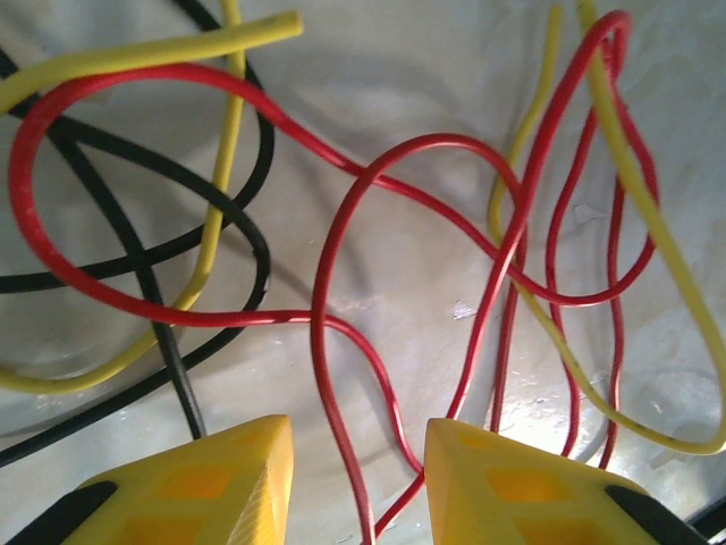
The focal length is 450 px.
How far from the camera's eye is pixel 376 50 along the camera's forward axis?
9.9 cm

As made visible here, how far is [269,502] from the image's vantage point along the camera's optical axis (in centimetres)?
7.3

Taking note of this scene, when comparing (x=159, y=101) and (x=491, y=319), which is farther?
(x=491, y=319)

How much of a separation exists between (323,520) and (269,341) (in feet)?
0.224

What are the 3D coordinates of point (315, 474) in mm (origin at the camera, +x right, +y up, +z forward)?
(-12, -59, 132)

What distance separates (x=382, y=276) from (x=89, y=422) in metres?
0.077

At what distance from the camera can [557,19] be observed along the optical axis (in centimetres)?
11.4

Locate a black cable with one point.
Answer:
(260, 244)

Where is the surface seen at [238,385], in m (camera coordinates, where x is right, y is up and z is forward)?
(-0.029, -0.027, 0.112)

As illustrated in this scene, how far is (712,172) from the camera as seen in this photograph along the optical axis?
0.165 meters

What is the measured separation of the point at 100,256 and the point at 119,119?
0.027 m

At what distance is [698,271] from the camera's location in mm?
182

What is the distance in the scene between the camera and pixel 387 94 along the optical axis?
0.103m

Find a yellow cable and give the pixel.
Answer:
(211, 236)

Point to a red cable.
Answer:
(320, 295)

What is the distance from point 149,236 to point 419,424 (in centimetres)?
9.9

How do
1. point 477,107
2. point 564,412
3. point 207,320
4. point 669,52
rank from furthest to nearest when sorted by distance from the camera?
point 564,412 → point 669,52 → point 477,107 → point 207,320

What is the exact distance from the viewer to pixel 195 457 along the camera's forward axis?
0.073 metres

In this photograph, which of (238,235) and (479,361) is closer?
(238,235)

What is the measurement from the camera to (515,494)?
0.072 m
